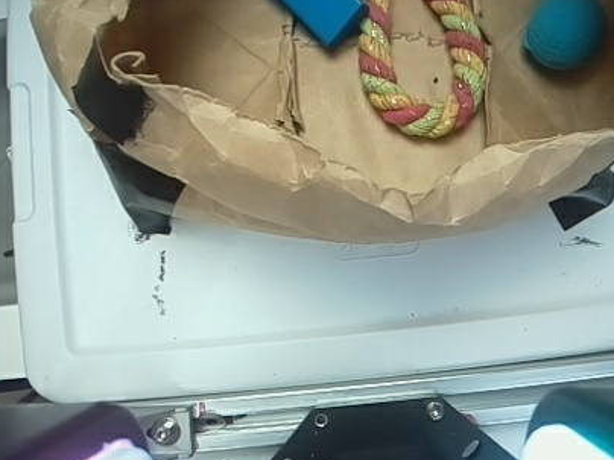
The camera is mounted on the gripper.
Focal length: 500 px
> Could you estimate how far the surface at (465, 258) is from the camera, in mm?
267 mm
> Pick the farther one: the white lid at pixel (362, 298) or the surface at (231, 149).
the white lid at pixel (362, 298)
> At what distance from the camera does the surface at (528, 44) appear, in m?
0.269 m
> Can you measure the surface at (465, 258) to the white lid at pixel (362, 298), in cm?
6.0 cm
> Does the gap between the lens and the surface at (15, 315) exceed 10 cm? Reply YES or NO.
YES
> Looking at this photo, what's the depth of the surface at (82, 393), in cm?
27.3 cm
